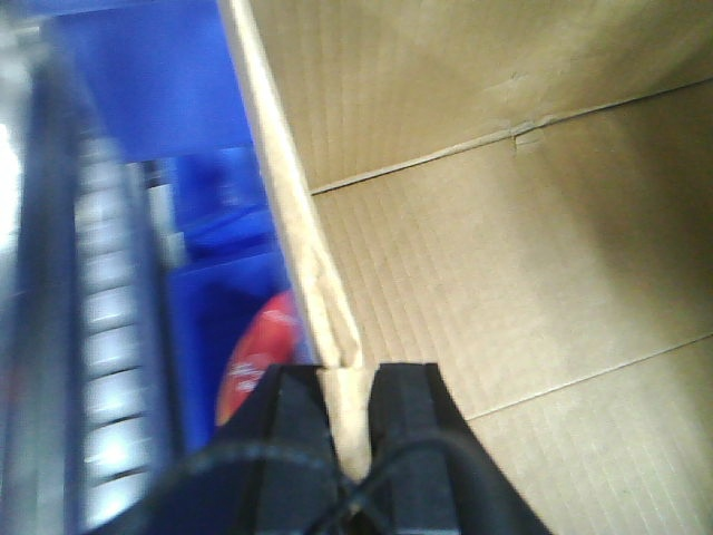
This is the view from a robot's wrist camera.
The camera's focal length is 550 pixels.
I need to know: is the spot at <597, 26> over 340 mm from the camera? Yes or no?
No

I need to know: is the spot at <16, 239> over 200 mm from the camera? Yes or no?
Yes

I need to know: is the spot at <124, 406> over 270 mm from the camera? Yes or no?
Yes

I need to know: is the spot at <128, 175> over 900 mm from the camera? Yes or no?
No

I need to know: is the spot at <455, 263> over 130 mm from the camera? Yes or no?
Yes

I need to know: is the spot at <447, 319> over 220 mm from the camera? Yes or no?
Yes

